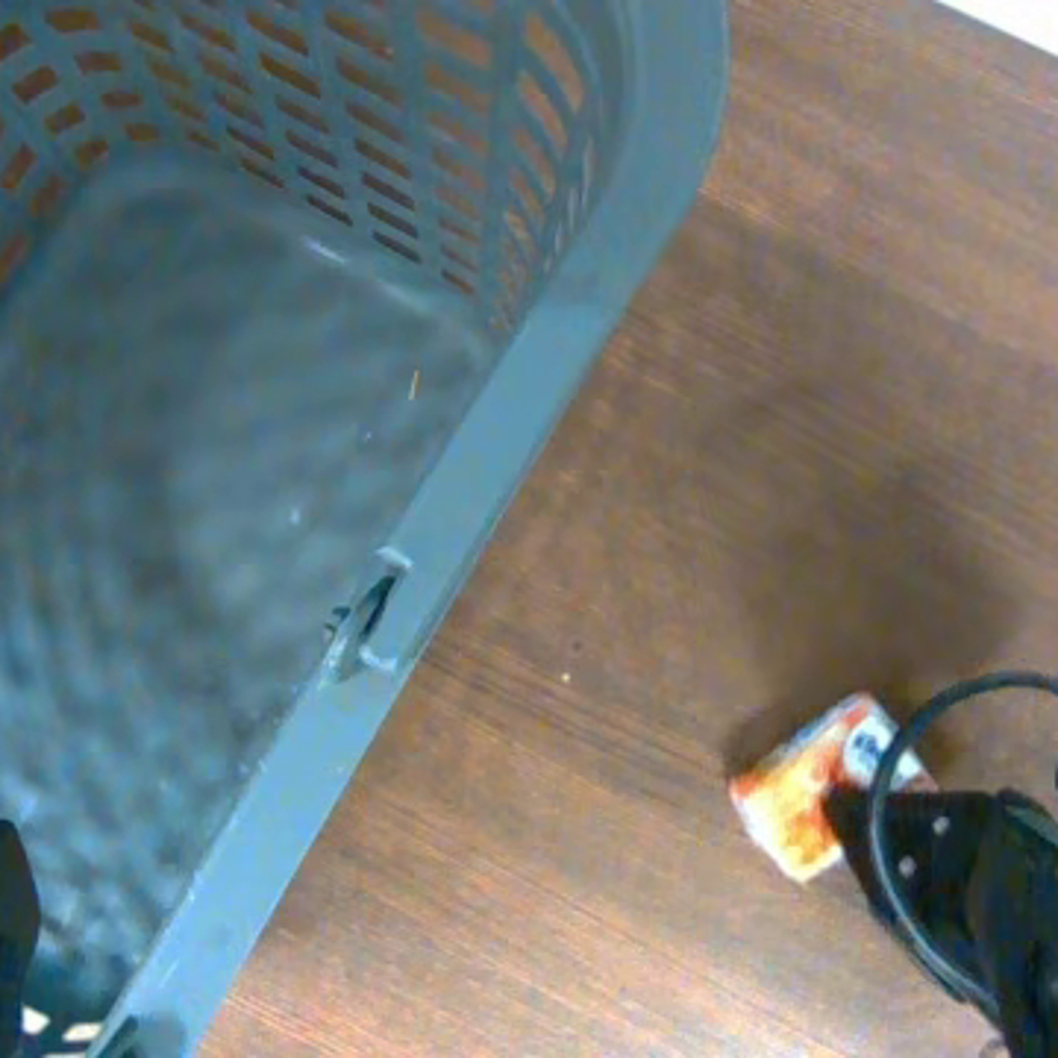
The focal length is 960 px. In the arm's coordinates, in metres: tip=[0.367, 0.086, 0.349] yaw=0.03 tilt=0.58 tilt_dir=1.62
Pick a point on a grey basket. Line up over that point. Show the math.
Grey basket: pixel (54, 445)
Spot straight below the gripper: (522, 699)
Offset right in the picture ≈ -0.220 m
Offset up in the picture ≈ 0.117 m
Picture right, in the arm's axes = (cos(yaw), sin(yaw)) = (cos(0.03), sin(0.03)) = (1.000, 0.030)
Picture up, in the arm's axes = (-sin(yaw), cos(yaw)) = (-0.030, 1.000)
Move = offset right × picture right + offset up × picture up = -0.220 × (1.000, 0.030) + 0.117 × (-0.030, 1.000) = (-0.224, 0.110) m
Goal = tip + move = (0.367, 0.086) + (-0.224, 0.110) = (0.143, 0.196) m
Length of the move = √((-0.224)² + 0.110²) = 0.250 m
Lined up to begin with (within 0.02 m)? 0.250 ≥ 0.02, so no
